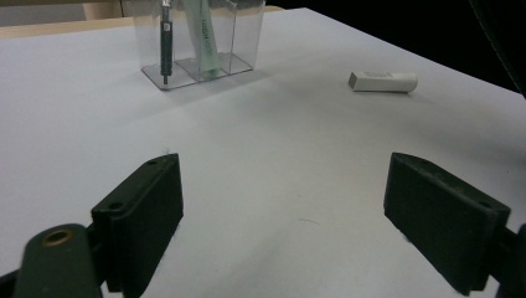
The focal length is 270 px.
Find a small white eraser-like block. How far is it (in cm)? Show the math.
Pixel: (383, 81)
Edge pixels: (349, 81), (417, 83)
Span in pixels = √((417 − 349)² + (83 − 81)²) = 68 px
Actual span ≈ 9.3 cm
Depth = focal length × actual span ÷ span in pixels = 270 × 9.3 ÷ 68 = 36.9 cm
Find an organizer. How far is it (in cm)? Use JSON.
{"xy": [205, 42], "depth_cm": 27.3}
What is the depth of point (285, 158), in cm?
23.3
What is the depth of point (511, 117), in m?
0.37
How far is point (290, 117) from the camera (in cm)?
28.1
